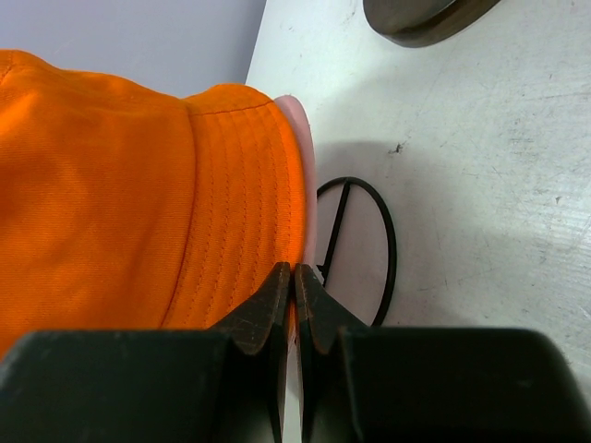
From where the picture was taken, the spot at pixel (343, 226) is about 281 mm away.
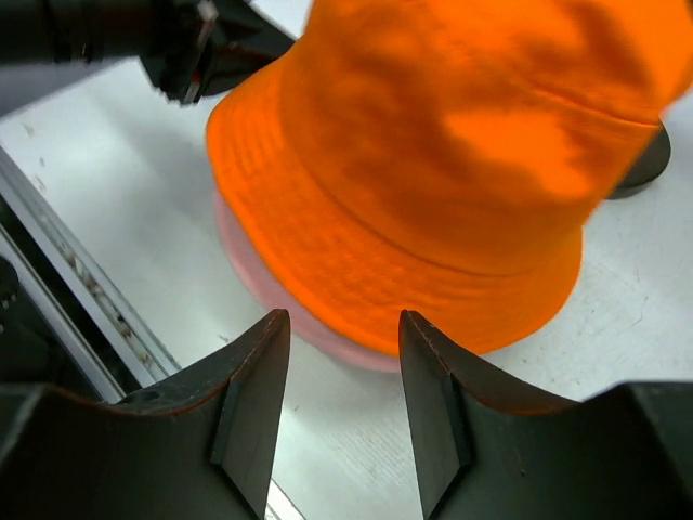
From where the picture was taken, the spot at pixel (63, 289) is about 336 mm away.
